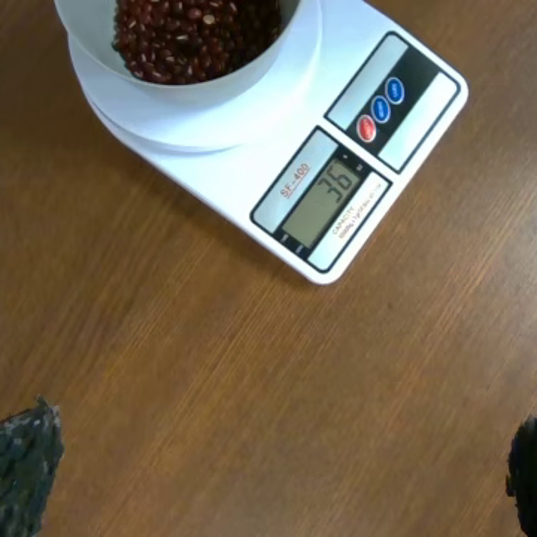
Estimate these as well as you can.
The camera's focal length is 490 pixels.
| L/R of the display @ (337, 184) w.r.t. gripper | Right. |
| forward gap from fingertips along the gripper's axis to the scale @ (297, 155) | 20.9 cm. |
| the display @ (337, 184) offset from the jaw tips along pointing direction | 20.4 cm. |
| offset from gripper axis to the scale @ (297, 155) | Right by 0.3 cm / up by 0.8 cm. |
